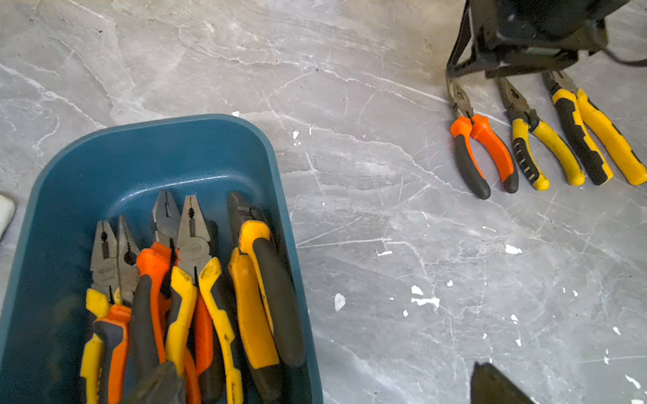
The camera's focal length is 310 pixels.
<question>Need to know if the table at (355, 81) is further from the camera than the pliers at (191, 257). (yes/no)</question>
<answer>yes</answer>
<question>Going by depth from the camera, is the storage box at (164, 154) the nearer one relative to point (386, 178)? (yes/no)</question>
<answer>yes</answer>
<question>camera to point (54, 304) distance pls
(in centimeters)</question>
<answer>about 19.7 cm</answer>
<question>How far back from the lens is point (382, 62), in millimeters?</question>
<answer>about 393 mm</answer>
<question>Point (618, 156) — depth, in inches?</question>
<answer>about 12.9 in</answer>
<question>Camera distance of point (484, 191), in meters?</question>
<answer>about 0.294 m</answer>
